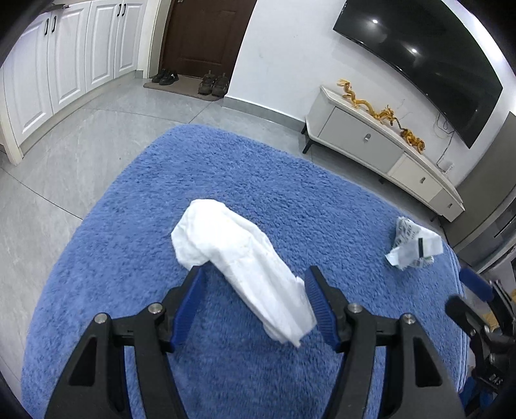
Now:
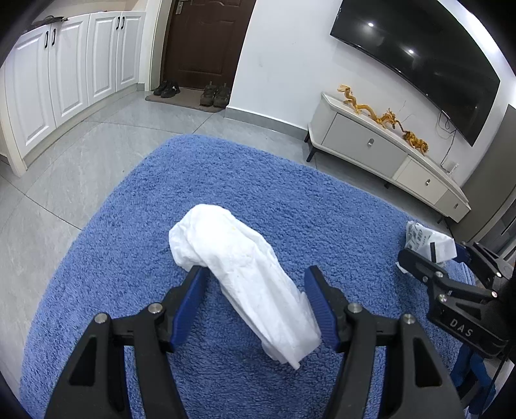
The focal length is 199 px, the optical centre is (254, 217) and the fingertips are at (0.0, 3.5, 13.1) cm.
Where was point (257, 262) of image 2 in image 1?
[254, 251]
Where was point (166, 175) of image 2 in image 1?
[169, 164]
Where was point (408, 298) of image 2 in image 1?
[396, 290]
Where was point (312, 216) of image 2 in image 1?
[307, 207]
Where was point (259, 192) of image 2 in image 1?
[257, 182]
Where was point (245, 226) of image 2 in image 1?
[242, 218]
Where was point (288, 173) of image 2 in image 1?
[285, 165]
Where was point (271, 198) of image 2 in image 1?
[269, 188]
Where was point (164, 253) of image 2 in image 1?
[168, 238]
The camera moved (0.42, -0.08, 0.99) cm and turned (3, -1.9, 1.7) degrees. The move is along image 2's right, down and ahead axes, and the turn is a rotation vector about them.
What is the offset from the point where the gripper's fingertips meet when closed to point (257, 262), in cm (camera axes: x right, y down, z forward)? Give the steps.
Match in image 1: (254, 251)
Lens distortion: small
Corrected for the turn = (254, 251) rotated by (-3, 1.9, -1.7) degrees = (262, 262)
Parallax in x = 262 − 257 = 5 px, too small to triangulate
Depth by eye ≈ 11.2 cm
Right of the camera = (x − centre x) × depth ÷ focal length = (257 − 254) × 11.2 ÷ 199 = 0.2 cm
Down from the camera = (y − centre y) × depth ÷ focal length = (262 − 217) × 11.2 ÷ 199 = 2.5 cm
From the fingertips = (right, down, depth) − fingertips = (0.2, 2.5, 11.2) − (0.0, 3.5, 13.1) = (0.2, -1.0, -1.9) cm
Between the fingers? maybe
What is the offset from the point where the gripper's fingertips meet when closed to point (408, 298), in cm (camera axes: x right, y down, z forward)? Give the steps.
Match in image 1: (396, 290)
Lens distortion: too large to triangulate
Depth by eye ≈ 14.4 cm
Right of the camera ≈ 15.7 cm
Down from the camera ≈ 8.3 cm
From the fingertips = (right, down, depth) − fingertips = (15.7, 8.3, 14.4) − (0.0, 3.5, 13.1) = (15.7, 4.8, 1.3) cm
Between the fingers? no
